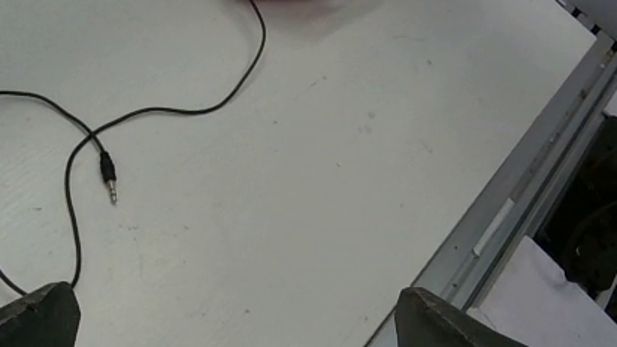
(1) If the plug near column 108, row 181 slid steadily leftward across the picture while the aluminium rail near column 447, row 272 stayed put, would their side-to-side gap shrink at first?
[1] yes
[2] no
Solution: 2
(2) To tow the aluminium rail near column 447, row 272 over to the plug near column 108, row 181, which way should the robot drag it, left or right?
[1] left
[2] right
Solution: 1
